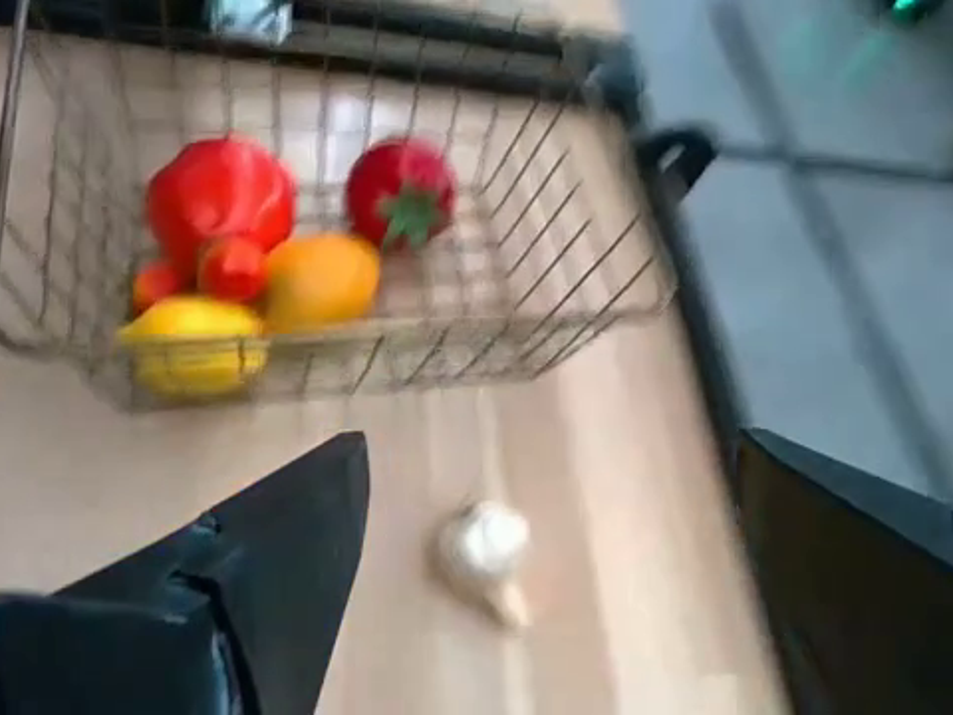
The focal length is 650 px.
Robot, how far up or down in your own frame do you need to shift to line up with the white garlic @ (483, 553)? Tell me briefly. Roughly 143 millimetres down.
What's the camera's distance to the white garlic @ (483, 553)? Answer in a sentence. It's 315 millimetres away.
Side offset from my fingertips to the white garlic @ (483, 553)? Answer in a sentence. It comes to 10 millimetres left.
